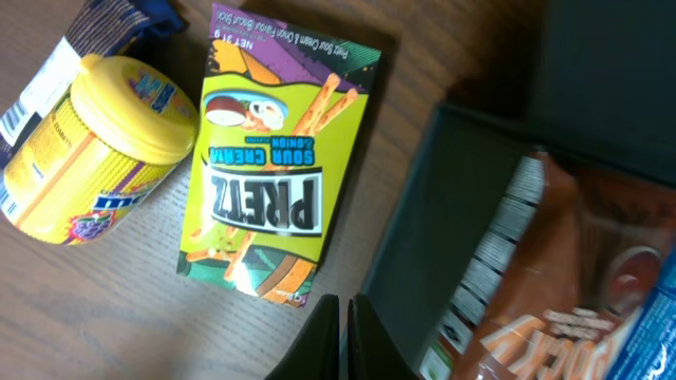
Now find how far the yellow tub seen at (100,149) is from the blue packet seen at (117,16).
Approximately 6.8 cm.
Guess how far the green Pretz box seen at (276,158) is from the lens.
Approximately 17.3 cm.
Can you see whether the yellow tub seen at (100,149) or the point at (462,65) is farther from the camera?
The point at (462,65).
